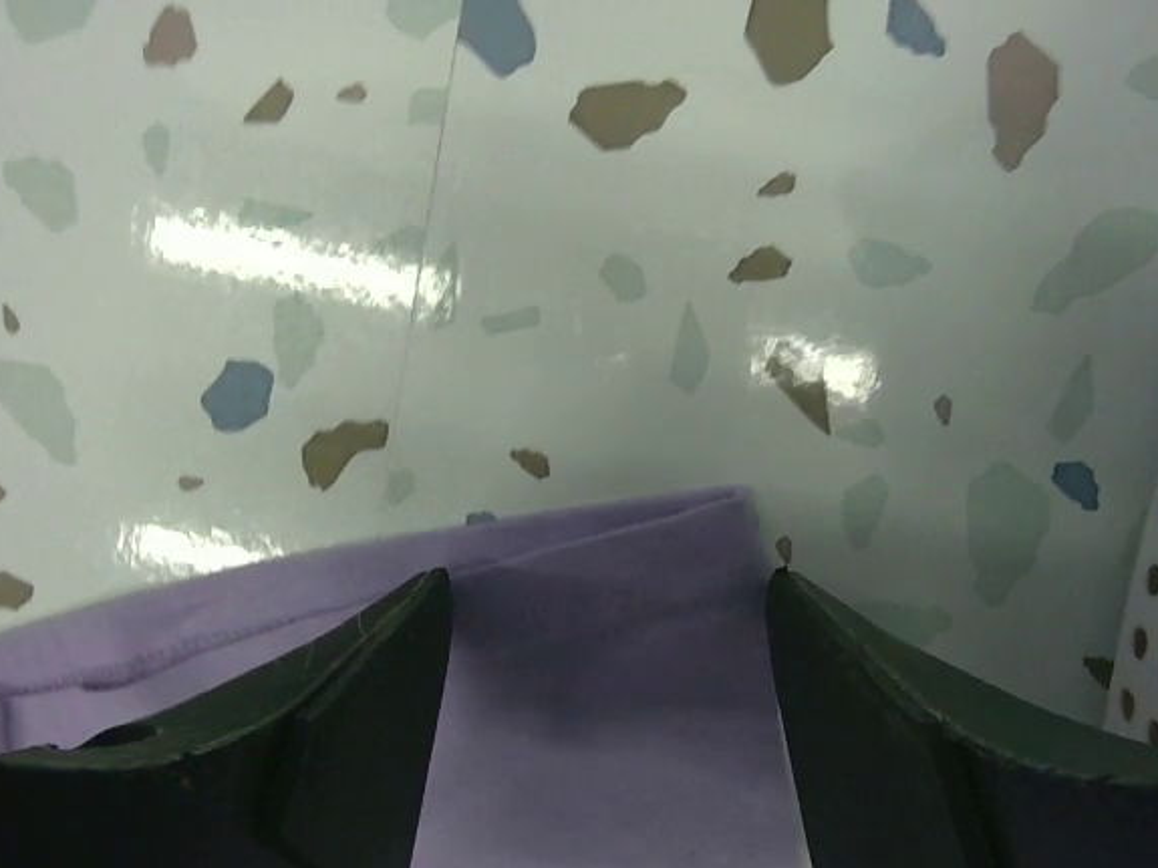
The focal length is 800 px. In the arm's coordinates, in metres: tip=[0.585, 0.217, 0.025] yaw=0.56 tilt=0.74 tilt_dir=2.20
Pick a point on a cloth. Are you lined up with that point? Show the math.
Cloth: pixel (609, 824)
Where the gripper would land, going straight down: (608, 586)
Offset right in the image ≈ -0.001 m
Offset up in the image ≈ -0.052 m
Image right, in the arm's axes = (cos(yaw), sin(yaw)) = (cos(0.56), sin(0.56)) = (0.847, 0.531)
Image up, in the arm's axes = (-sin(yaw), cos(yaw)) = (-0.531, 0.847)
Move = offset right × image right + offset up × image up = -0.001 × (0.847, 0.531) + (-0.052) × (-0.531, 0.847) = (0.027, -0.045) m
Target = tip + move = (0.585, 0.217) + (0.027, -0.045) = (0.612, 0.172) m
Distance to move = √(0.027² + (-0.045)²) = 0.052 m
Lined up (within 0.02 m)? 0.052 ≥ 0.02, so no
